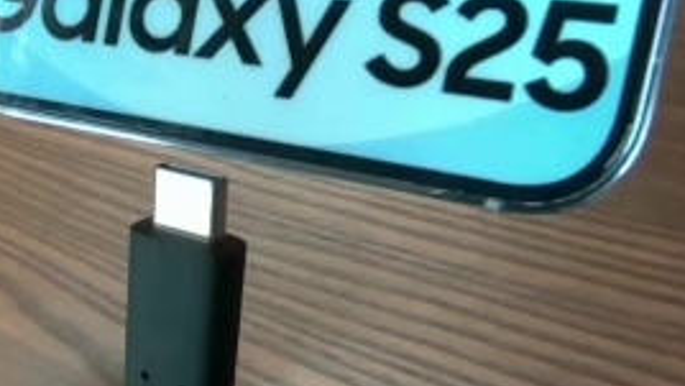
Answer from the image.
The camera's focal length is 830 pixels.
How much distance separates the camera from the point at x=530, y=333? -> 13.5 inches
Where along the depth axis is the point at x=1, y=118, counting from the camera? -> 19.1 inches
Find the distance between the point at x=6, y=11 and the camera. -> 3.4 inches
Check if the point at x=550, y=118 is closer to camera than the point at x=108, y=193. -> Yes
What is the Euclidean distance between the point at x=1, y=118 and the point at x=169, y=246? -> 17.4 inches
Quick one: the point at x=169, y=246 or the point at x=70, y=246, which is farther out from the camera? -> The point at x=70, y=246
